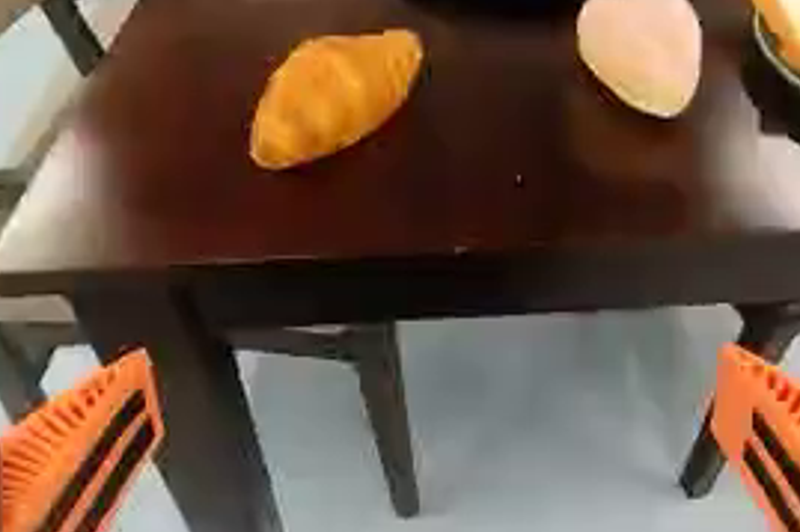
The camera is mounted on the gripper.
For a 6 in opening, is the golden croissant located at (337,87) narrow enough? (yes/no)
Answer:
yes
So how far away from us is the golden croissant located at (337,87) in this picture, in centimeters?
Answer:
39.6
